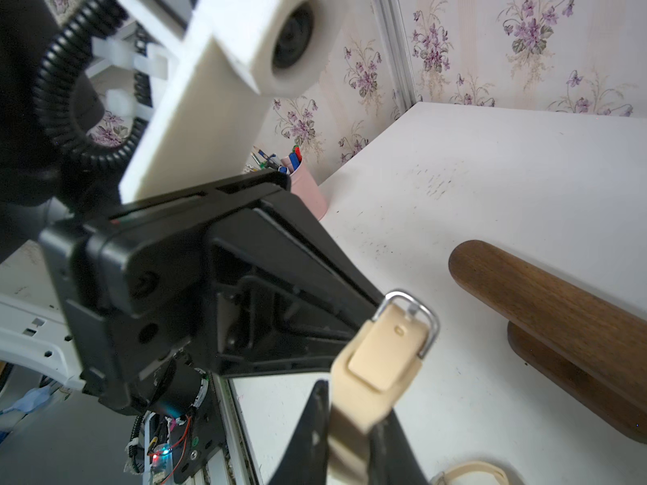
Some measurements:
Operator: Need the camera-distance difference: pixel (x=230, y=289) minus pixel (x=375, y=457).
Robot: 0.028 m behind.
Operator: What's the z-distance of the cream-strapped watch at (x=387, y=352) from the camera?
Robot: Approximately 0.076 m.
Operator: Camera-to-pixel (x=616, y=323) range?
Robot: It's about 0.181 m away.
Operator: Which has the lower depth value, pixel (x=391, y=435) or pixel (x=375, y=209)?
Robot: Pixel (x=391, y=435) is closer to the camera.
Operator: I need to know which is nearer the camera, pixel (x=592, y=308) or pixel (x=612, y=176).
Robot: Pixel (x=592, y=308) is the nearer one.
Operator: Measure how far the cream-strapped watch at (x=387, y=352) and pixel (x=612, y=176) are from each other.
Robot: Roughly 0.479 m.
